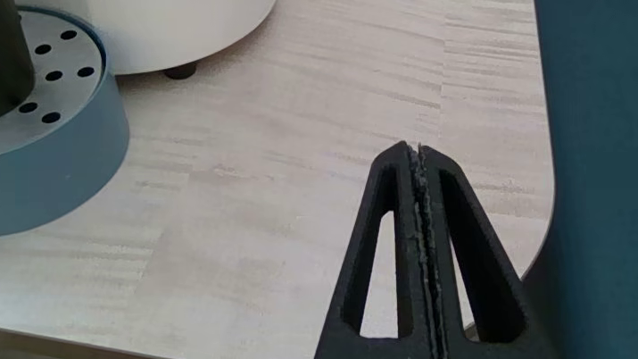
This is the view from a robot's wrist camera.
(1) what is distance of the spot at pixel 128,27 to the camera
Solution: 31.7 centimetres.
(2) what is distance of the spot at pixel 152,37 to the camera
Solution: 32.6 centimetres.
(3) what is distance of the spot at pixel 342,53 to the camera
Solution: 37.9 centimetres.
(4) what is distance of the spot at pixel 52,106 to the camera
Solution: 27.4 centimetres.
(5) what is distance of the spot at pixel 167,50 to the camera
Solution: 33.5 centimetres.
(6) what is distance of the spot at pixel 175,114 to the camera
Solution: 33.9 centimetres.
